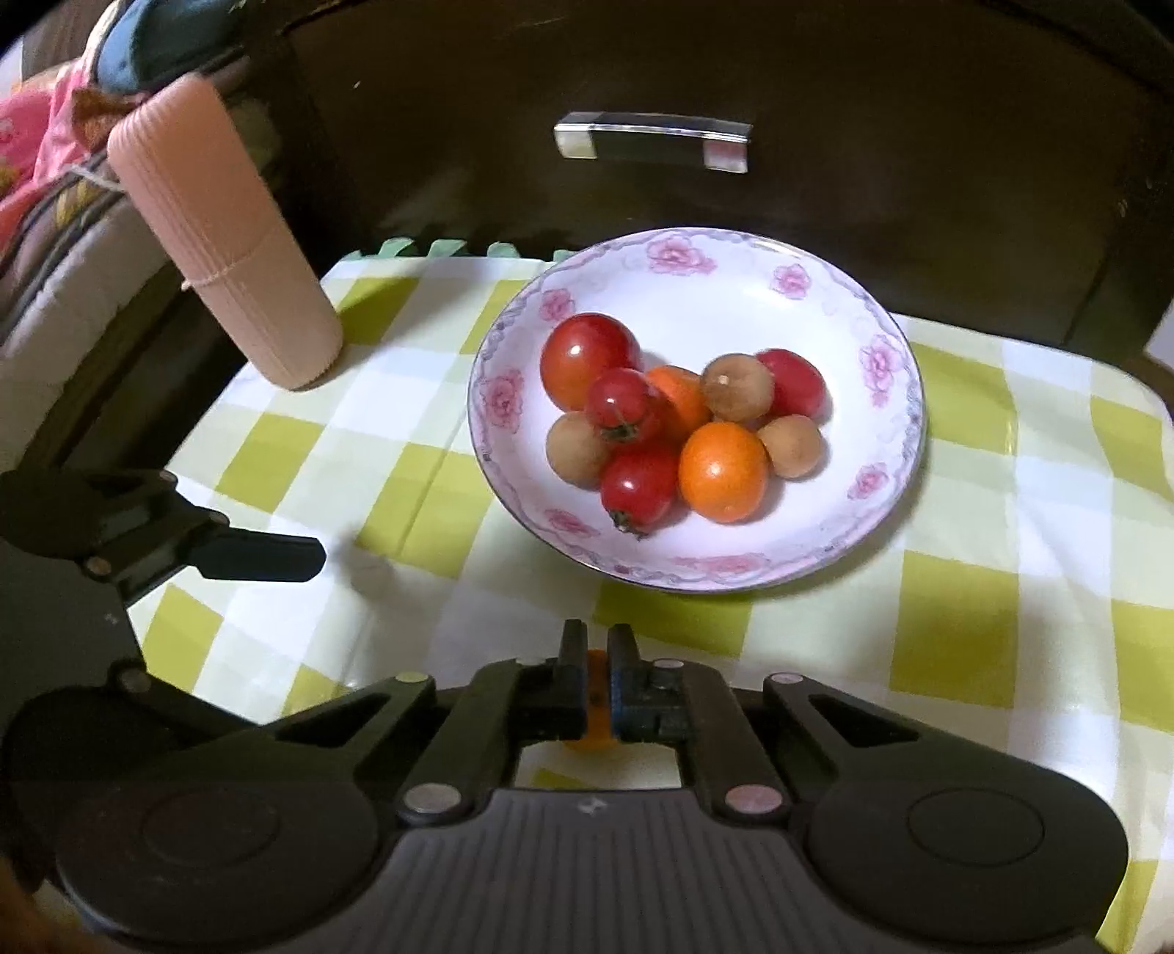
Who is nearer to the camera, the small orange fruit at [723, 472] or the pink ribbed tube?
small orange fruit

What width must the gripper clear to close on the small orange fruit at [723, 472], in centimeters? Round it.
3

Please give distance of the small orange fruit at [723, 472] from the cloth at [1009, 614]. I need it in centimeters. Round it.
13

